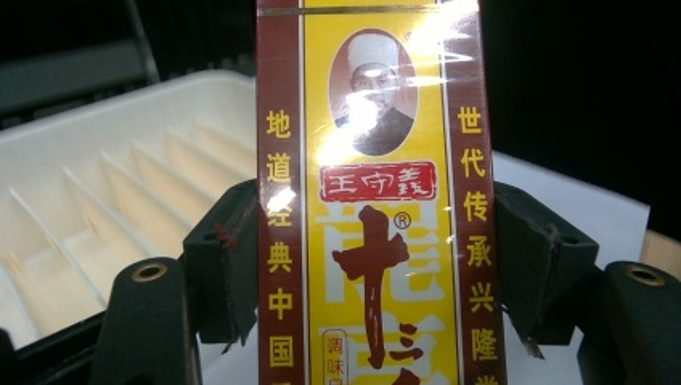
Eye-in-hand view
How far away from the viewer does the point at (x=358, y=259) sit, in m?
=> The camera is 0.075 metres from the point at (x=358, y=259).
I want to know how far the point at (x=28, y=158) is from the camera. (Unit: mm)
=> 223 millimetres, roughly.
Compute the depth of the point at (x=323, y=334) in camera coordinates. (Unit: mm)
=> It's about 73 millimetres away.
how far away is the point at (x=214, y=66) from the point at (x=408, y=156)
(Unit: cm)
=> 260.1 centimetres
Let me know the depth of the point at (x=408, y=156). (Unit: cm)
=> It's roughly 7.8 centimetres from the lens.
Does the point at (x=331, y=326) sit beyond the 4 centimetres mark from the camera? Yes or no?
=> yes
